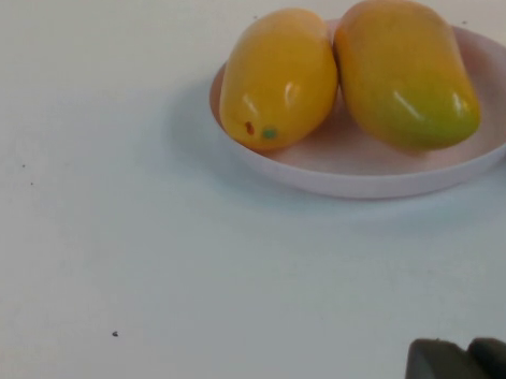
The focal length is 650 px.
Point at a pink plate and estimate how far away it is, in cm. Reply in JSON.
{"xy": [338, 161], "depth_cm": 36.1}
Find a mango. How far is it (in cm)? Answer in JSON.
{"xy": [279, 86], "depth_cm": 33.3}
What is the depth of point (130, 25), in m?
0.532
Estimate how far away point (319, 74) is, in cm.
34.0
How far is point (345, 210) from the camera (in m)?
0.331
